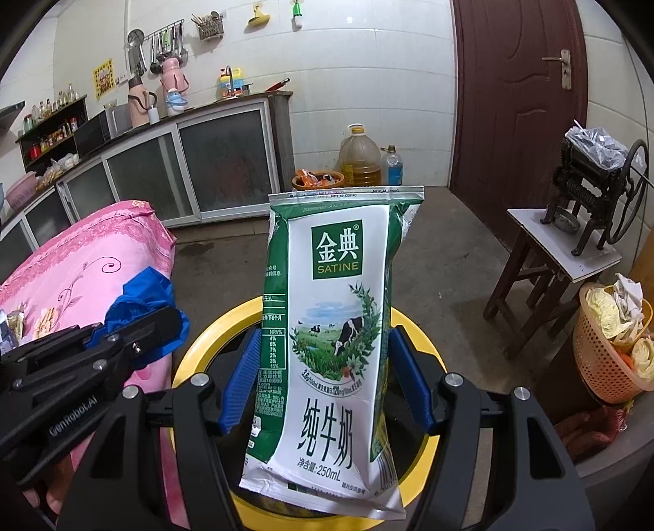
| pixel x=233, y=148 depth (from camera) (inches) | 41.5 |
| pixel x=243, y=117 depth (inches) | 37.7 |
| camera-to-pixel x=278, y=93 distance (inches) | 36.3 |
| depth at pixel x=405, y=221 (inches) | 4.4 |
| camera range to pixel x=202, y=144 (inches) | 40.1 |
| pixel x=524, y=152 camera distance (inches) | 33.2 |
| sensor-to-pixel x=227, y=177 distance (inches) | 45.4 |
